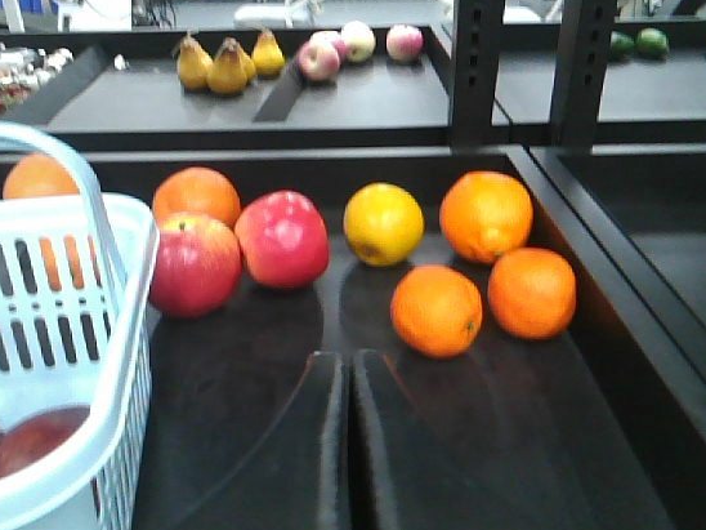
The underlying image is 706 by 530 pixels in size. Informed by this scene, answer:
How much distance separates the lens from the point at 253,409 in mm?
481

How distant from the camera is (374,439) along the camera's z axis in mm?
88

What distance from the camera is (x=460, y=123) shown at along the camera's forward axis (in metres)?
0.783

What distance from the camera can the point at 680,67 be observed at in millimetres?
1344

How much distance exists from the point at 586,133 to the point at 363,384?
2.456 ft

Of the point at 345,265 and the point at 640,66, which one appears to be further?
the point at 640,66

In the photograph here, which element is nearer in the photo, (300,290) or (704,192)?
(300,290)

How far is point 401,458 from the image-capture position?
8.3cm

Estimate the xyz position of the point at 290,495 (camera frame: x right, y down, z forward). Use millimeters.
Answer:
(-7, 26, 74)

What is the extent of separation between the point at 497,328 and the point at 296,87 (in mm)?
807

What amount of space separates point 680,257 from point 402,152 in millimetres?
322

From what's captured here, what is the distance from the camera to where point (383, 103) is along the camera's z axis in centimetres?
116.2

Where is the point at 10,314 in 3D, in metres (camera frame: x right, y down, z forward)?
(-0.248, 0.035, 0.467)

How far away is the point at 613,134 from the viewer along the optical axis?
33.52 inches

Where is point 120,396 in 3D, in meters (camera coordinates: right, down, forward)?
(-0.104, 0.059, 0.290)

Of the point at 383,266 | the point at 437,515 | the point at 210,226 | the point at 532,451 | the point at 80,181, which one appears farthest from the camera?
the point at 383,266

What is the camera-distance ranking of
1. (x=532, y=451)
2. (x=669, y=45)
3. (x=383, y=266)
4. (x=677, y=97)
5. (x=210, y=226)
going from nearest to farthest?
(x=532, y=451) → (x=210, y=226) → (x=383, y=266) → (x=677, y=97) → (x=669, y=45)

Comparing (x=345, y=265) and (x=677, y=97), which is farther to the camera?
(x=677, y=97)

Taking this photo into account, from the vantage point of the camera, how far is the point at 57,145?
29.0 cm

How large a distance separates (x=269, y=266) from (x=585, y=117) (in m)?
0.434

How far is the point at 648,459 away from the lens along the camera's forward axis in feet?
1.418

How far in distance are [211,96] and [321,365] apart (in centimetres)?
118.8

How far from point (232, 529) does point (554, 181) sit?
0.680 m
